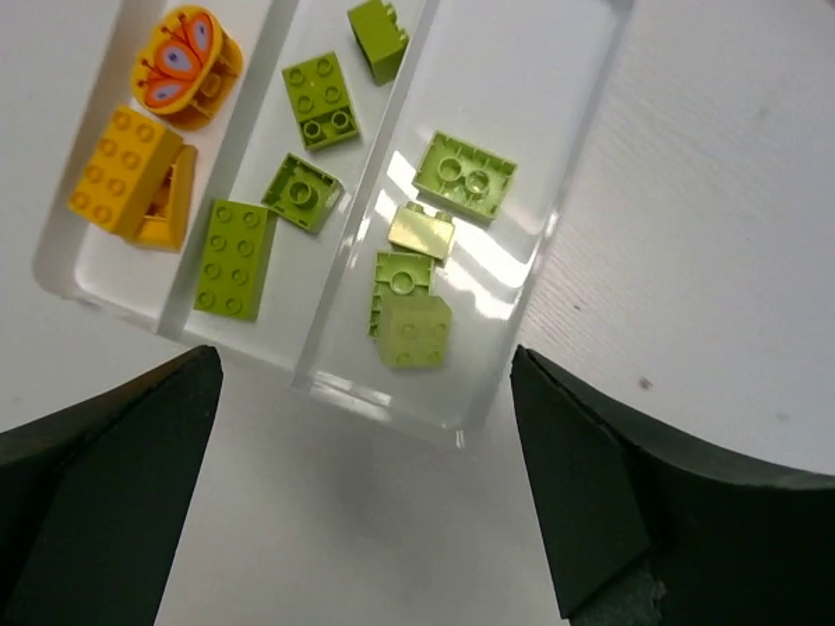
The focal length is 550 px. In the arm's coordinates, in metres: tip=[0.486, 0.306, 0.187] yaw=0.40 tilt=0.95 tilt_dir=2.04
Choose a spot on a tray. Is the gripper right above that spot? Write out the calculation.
Tray: pixel (514, 35)
Where the gripper would land: (399, 348)
Offset right in the picture ~ 0.061 m
Offset up in the picture ~ 0.176 m
Picture right, in the arm's axes = (cos(yaw), sin(yaw)) = (cos(0.40), sin(0.40)) = (0.921, 0.389)
Picture up, in the arm's axes = (-sin(yaw), cos(yaw)) = (-0.389, 0.921)
Move = offset right * picture right + offset up * picture up = 0.061 * (0.921, 0.389) + 0.176 * (-0.389, 0.921) = (-0.012, 0.186) m
Goal = tip + move = (0.486, 0.306) + (-0.012, 0.186) = (0.474, 0.492) m
Distance to move = sqrt((-0.012)**2 + 0.186**2) = 0.186 m
Lined up (within 0.02 m)? 0.186 >= 0.02, so no
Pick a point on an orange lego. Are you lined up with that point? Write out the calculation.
Orange lego: pixel (187, 67)
Where the gripper would land: (399, 348)
Offset right in the picture ~ -0.117 m
Offset up in the picture ~ 0.149 m
Picture right, in the arm's axes = (cos(yaw), sin(yaw)) = (cos(0.40), sin(0.40)) = (0.921, 0.389)
Picture up, in the arm's axes = (-sin(yaw), cos(yaw)) = (-0.389, 0.921)
Move = offset right * picture right + offset up * picture up = -0.117 * (0.921, 0.389) + 0.149 * (-0.389, 0.921) = (-0.166, 0.092) m
Goal = tip + move = (0.486, 0.306) + (-0.166, 0.092) = (0.320, 0.398) m
Distance to move = sqrt((-0.166)**2 + 0.092**2) = 0.190 m
Lined up (within 0.02 m)? 0.190 >= 0.02, so no
